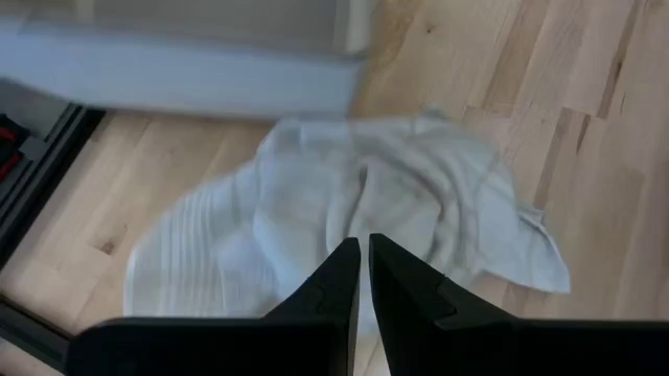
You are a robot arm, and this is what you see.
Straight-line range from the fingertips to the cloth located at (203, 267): 23cm.
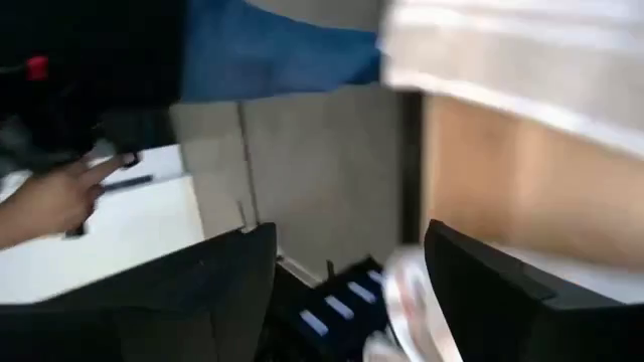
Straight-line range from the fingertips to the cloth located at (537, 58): 11cm.
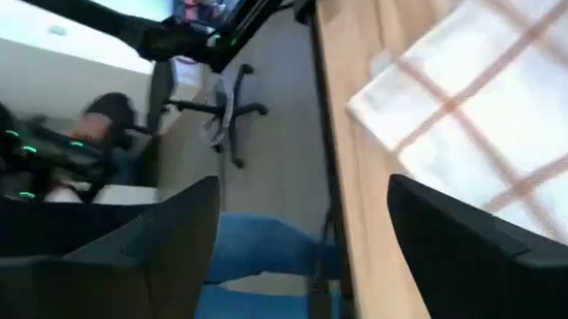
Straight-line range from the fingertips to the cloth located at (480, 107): 17cm.
